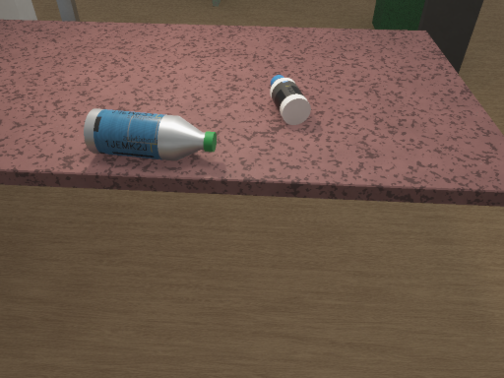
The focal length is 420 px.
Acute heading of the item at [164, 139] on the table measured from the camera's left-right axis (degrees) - 9°
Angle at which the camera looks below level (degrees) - 40°
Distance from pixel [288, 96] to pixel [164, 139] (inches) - 9.0in
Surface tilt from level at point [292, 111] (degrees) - 90°
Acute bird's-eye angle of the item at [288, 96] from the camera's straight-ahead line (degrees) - 13°
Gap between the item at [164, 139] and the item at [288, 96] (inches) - 5.3in
